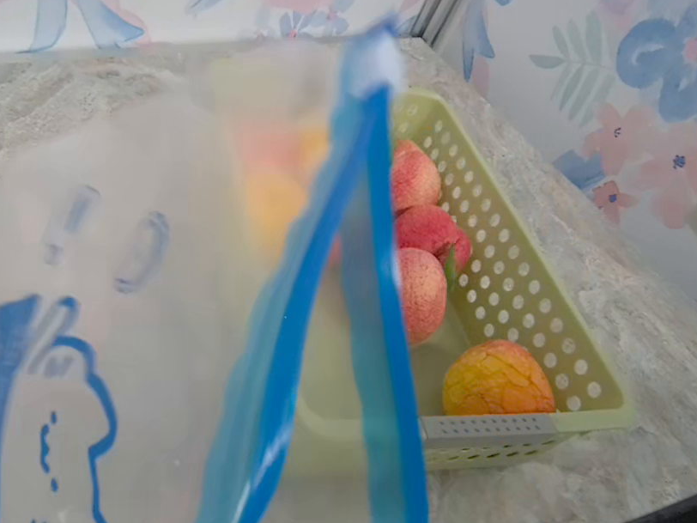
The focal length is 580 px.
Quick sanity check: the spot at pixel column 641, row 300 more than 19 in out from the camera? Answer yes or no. yes
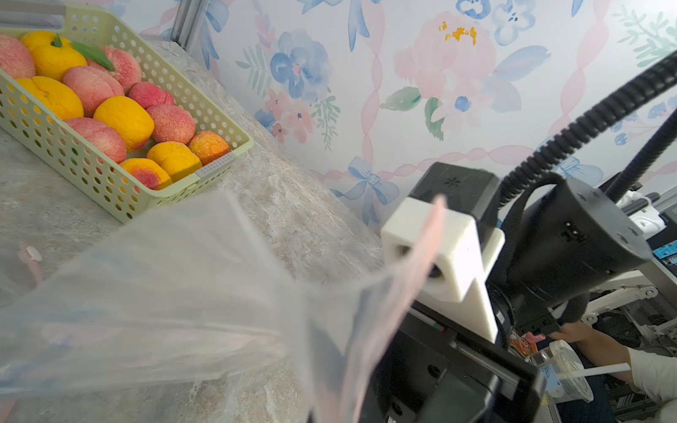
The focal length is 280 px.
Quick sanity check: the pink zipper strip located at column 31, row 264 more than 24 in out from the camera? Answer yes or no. no
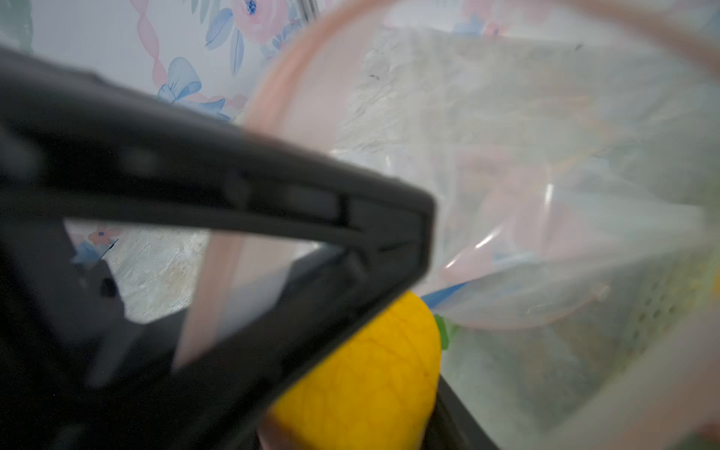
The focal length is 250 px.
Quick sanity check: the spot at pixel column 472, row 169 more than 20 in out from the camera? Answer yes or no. no
